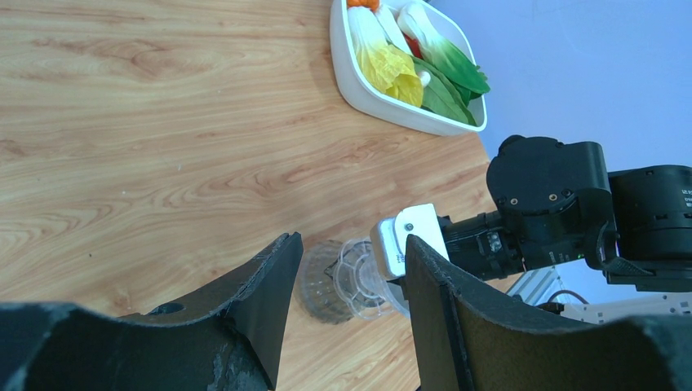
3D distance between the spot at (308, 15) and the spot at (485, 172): 50.8 cm
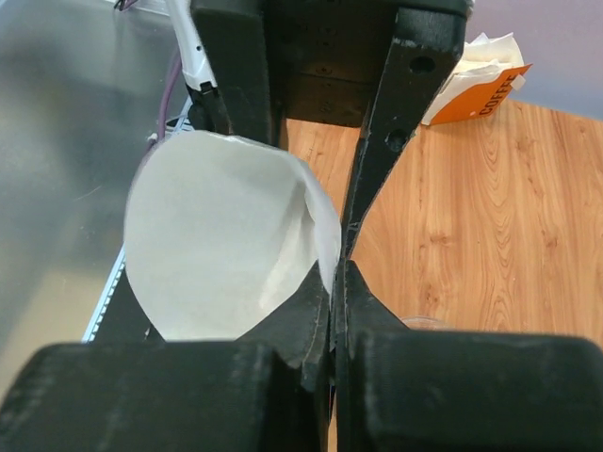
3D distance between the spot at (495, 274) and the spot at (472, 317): 7.7 cm
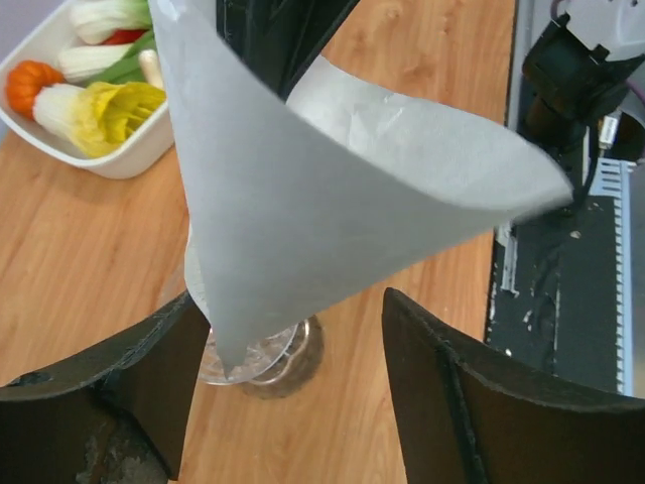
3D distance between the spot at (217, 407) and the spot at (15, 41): 65.3 cm
